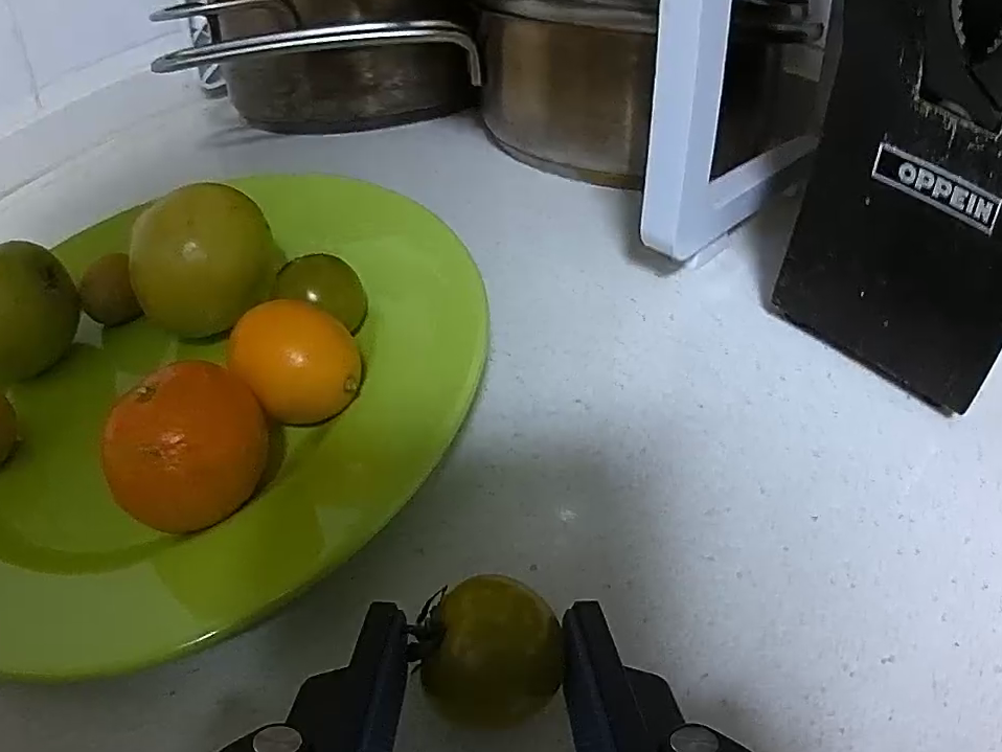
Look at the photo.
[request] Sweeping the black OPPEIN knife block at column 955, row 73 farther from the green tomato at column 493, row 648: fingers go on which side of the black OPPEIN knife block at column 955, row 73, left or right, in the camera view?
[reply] left
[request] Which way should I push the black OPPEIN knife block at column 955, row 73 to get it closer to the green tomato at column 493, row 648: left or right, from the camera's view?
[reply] left
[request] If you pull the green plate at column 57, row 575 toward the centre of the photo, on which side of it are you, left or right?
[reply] right
